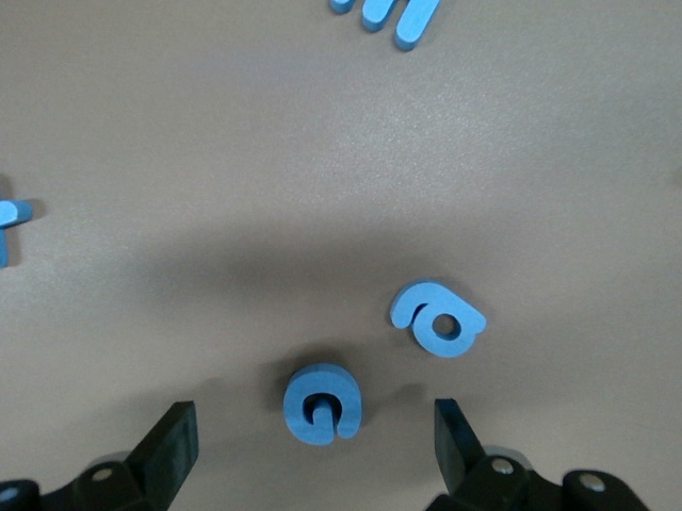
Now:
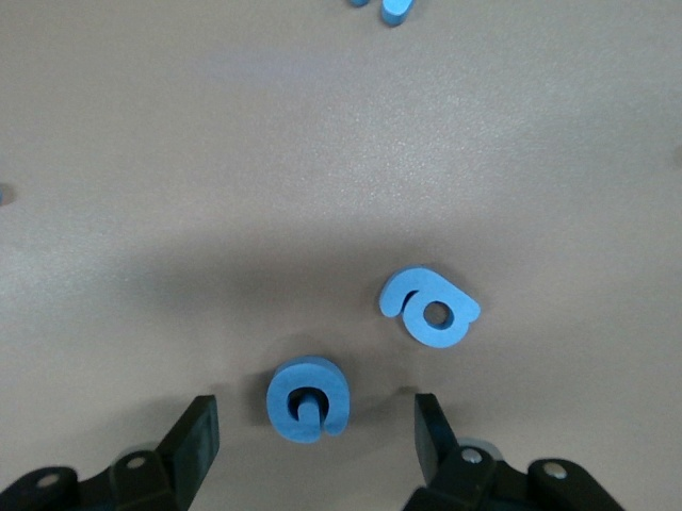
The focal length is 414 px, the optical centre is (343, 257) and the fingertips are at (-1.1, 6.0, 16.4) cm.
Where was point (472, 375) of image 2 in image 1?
[478, 382]
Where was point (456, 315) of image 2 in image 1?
[463, 327]
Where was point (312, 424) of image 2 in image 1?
[326, 427]
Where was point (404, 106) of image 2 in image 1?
[415, 128]
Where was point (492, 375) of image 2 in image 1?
[497, 382]
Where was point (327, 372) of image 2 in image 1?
[341, 379]
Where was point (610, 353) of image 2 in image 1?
[609, 363]
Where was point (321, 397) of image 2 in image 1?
[334, 402]
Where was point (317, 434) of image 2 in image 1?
[330, 437]
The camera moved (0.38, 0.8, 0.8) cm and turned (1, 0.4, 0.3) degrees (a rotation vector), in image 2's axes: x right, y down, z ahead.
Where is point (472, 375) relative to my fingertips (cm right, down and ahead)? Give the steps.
Match in image 1: (478, 382)
Lens distortion: small
With the camera's turn undone = (478, 382) rotated by (-1, -0.4, -0.3) degrees = (476, 389)
Disparity in y = 389 - 375 = 14 px
Pixels from centre = 389 - 257 = 132 px
Depth = (focal length × move down - pixels from centre × move ahead) / disparity = (414 × 0.8 - 132 × 0.8) / 14 = (331.2 - 105.6) / 14 = 225.6 / 14 = 16.1 cm
Right of the camera = (x - centre x) × depth / focal length = (472 - 343) × 16.1 / 414 = 5.0 cm
Down from the camera = (y - centre y) × depth / focal length = (375 - 257) × 16.1 / 414 = 4.6 cm
Offset = (right, down, depth) - fingertips = (5.0, 4.6, 16.1) - (-1.1, 6.0, 16.4) = (6.1, -1.4, -0.3) cm
Between the fingers? no
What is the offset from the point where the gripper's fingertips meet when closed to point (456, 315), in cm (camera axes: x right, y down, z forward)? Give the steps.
Match in image 1: (463, 327)
Lens distortion: small
With the camera's turn undone = (463, 327) rotated by (-1, -0.4, -0.3) degrees = (461, 334)
Disparity in y = 334 - 315 = 19 px
Pixels from centre = 334 - 257 = 77 px
Depth = (focal length × move down - pixels from centre × move ahead) / disparity = (414 × 0.8 - 77 × 0.8) / 19 = (331.2 - 61.6) / 19 = 269.6 / 19 = 14.2 cm
Right of the camera = (x - centre x) × depth / focal length = (456 - 343) × 14.2 / 414 = 3.9 cm
Down from the camera = (y - centre y) × depth / focal length = (315 - 257) × 14.2 / 414 = 2.0 cm
Offset = (right, down, depth) - fingertips = (3.9, 2.0, 14.2) - (-1.1, 6.0, 16.4) = (5.0, -4.0, -2.2) cm
Between the fingers? no
